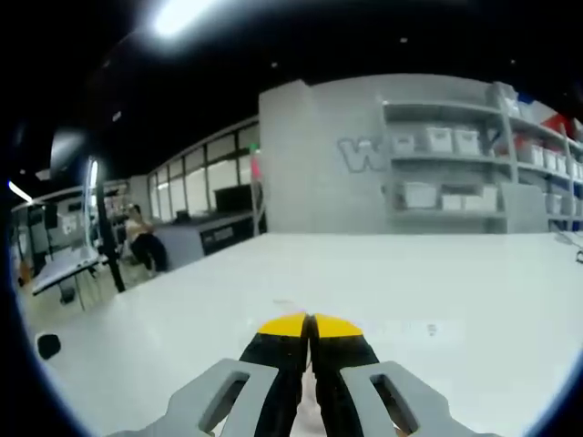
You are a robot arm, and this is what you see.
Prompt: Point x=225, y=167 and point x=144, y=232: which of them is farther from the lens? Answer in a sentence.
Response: Of the two, point x=225, y=167 and point x=144, y=232, the farther is point x=225, y=167.

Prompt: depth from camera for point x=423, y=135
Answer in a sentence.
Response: The camera sees point x=423, y=135 at a depth of 1.57 meters.

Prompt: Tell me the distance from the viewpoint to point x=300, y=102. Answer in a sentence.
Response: The distance between the lens and point x=300, y=102 is 2.29 meters.

